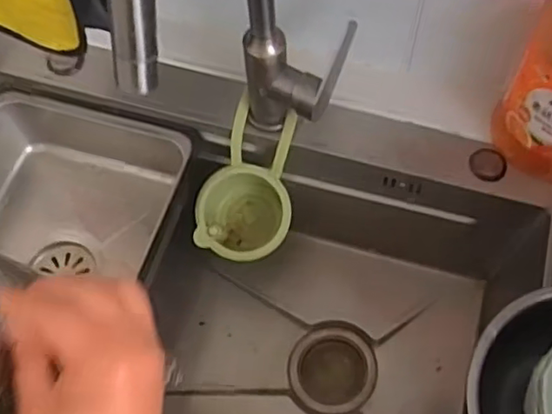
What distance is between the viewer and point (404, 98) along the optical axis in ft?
2.177

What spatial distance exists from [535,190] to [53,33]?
0.490 m

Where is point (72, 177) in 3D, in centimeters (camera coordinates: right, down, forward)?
(-24.3, -3.3, 74.0)

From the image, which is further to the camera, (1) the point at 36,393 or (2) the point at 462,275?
(2) the point at 462,275

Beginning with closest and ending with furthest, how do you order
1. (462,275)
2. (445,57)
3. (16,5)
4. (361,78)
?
(16,5) < (445,57) < (361,78) < (462,275)

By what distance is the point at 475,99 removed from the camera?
610 millimetres

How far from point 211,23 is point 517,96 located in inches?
14.94

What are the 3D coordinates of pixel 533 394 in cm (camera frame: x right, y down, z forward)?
(20.5, 14.9, 44.2)

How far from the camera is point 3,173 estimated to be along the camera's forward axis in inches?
28.83

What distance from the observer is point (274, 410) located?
920 mm

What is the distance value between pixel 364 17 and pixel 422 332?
1.301ft

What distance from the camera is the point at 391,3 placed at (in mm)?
676

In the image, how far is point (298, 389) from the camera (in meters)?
0.724

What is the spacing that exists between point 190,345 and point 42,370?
17.74 inches

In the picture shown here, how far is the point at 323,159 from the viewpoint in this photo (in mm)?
683

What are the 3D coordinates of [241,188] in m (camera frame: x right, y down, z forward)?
(-0.041, -0.022, 0.725)

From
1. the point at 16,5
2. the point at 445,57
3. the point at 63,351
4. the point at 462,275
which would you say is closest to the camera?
the point at 63,351

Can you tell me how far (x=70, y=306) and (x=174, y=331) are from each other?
0.448m

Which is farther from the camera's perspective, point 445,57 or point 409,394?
point 409,394

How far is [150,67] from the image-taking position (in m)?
0.331

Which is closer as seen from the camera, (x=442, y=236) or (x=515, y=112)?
(x=515, y=112)

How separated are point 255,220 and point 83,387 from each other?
0.447m

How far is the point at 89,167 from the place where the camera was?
74.4cm
